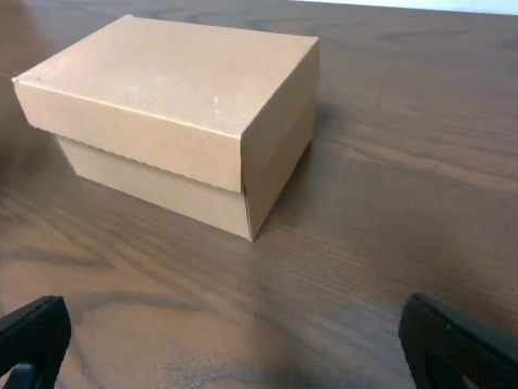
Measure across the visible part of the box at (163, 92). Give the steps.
Real size: about 16.1 cm
Endpoints: (151, 202), (172, 22)
Apparent size = sqrt((172 - 151)^2 + (202 - 22)^2) = 181 px
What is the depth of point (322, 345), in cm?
21.1
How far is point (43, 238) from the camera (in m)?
0.29
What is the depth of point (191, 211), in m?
0.28
